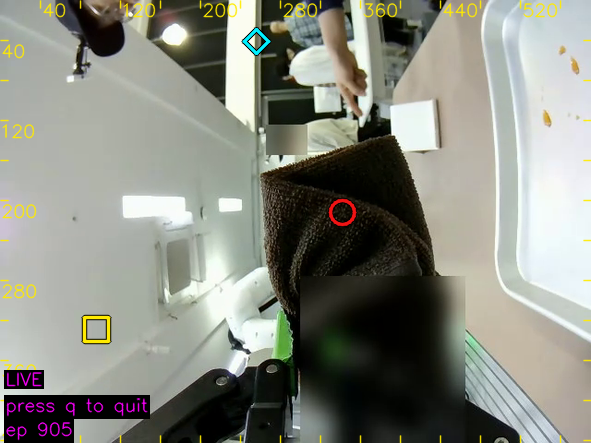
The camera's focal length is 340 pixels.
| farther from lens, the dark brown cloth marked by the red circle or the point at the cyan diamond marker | point at the cyan diamond marker |
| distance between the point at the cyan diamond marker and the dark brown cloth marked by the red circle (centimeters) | 530.4 |
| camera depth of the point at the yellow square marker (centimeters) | 189.1 |
